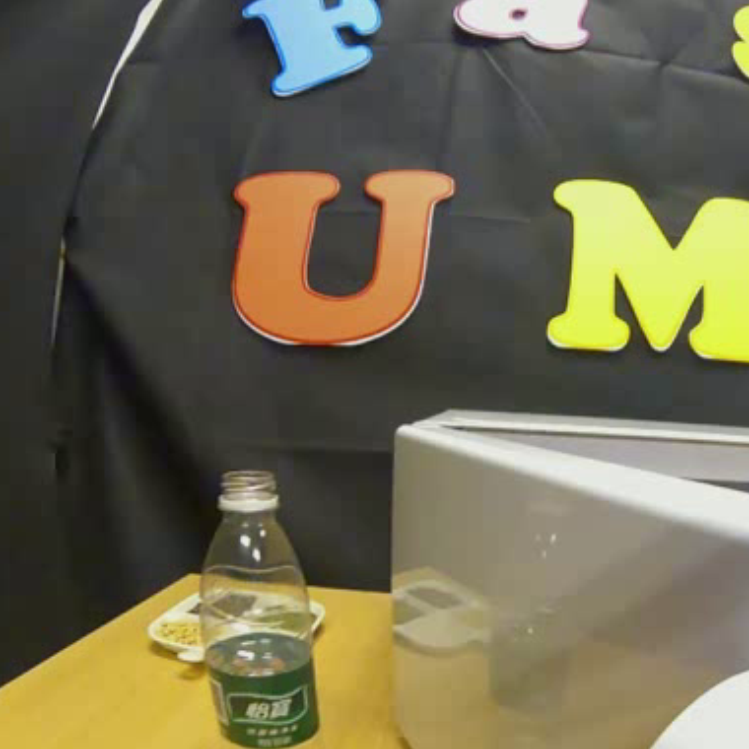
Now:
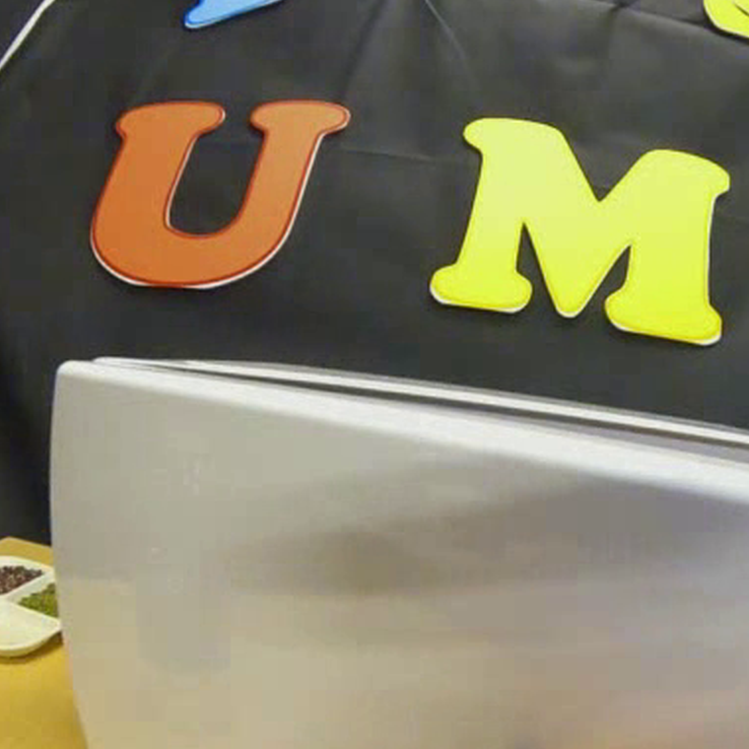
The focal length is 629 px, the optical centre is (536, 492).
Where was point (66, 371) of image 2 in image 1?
[421, 434]
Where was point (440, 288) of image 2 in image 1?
[555, 334]
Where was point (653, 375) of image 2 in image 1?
[732, 393]
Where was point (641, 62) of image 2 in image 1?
[689, 116]
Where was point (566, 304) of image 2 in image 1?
[658, 340]
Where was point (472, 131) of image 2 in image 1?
[560, 193]
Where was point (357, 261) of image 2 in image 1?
[481, 313]
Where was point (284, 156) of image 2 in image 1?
[404, 223]
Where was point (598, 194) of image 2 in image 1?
[671, 242]
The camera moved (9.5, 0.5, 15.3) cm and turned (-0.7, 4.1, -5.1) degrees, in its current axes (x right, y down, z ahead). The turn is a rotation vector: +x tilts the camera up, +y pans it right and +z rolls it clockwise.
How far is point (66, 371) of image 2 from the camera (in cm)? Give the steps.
In image 1: (421, 434)
Lens distortion: too large to triangulate
Depth by eye ≈ 18.7 cm
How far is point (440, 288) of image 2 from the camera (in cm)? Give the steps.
In image 1: (555, 334)
Lens distortion: too large to triangulate
Depth by eye ≈ 64.6 cm
